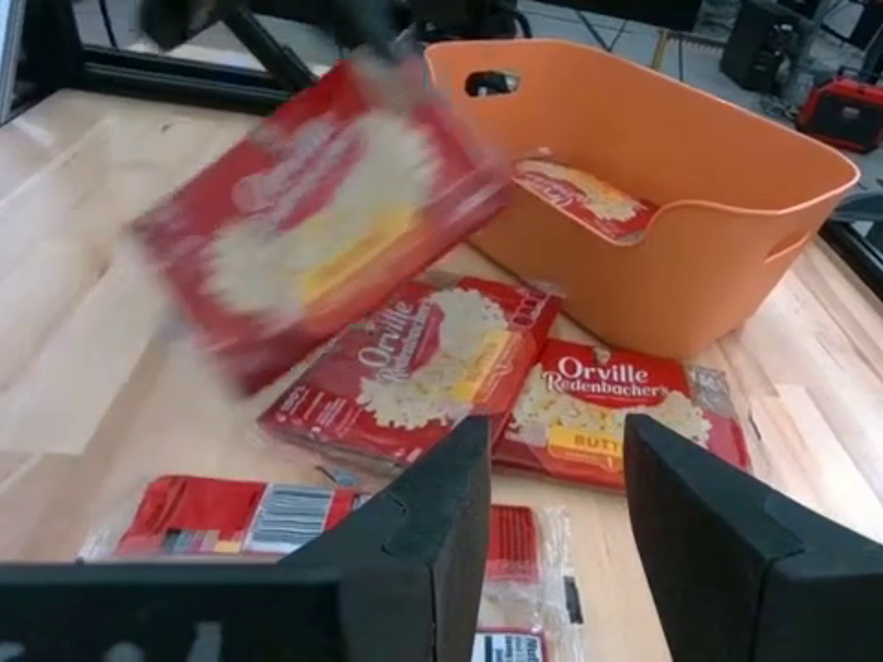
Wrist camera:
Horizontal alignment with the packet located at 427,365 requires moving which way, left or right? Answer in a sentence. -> The lateral correction needed for the packet located at 427,365 is to the left.
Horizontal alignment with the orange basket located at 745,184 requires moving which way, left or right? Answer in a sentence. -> The lateral correction needed for the orange basket located at 745,184 is to the right.
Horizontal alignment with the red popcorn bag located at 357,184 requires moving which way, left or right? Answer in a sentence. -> The lateral correction needed for the red popcorn bag located at 357,184 is to the left.
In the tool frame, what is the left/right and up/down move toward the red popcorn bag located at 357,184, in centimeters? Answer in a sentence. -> In the tool frame, pointing the fingers straight at the red popcorn bag located at 357,184 calls for a shift of 7.4 centimeters left and 2.7 centimeters up.
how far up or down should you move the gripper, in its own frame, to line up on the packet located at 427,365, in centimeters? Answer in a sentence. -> For the arm to point straight at the packet located at 427,365, its up/down shift in the gripper's frame is 6.9 centimeters down.
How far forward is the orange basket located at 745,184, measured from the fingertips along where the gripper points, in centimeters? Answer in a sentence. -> The along-axis distance from the fingertips to the orange basket located at 745,184 works out to 36.5 centimeters.
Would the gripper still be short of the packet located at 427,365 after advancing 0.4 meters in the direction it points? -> No
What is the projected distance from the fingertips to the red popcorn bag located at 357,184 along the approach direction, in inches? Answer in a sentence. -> The approach depth from the fingertips to the red popcorn bag located at 357,184 is about 6.2 inches.
